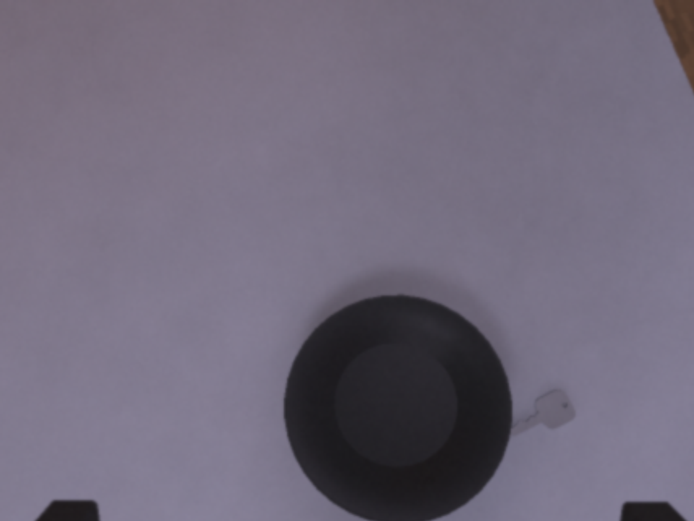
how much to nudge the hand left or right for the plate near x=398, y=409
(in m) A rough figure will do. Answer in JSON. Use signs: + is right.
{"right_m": 0.04}
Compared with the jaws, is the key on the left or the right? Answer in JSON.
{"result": "right"}
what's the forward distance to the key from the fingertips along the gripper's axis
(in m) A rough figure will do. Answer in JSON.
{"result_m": 0.25}
